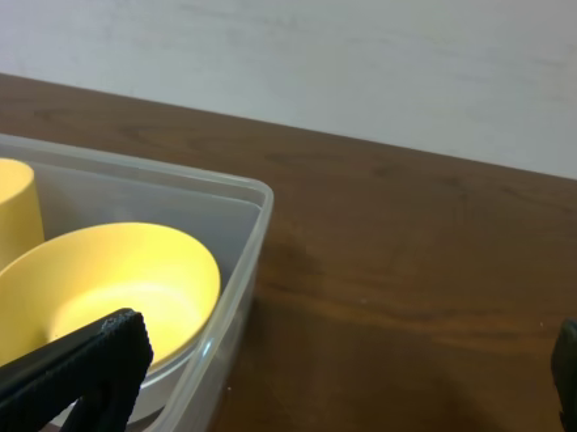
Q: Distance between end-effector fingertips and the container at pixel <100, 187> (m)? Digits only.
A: 0.257
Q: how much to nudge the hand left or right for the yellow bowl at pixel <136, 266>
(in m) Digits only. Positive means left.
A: 0.140
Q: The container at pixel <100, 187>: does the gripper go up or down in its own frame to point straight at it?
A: down
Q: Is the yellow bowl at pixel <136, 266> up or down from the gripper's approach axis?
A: down
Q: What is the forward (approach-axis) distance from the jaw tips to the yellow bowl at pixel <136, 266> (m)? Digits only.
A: 0.165
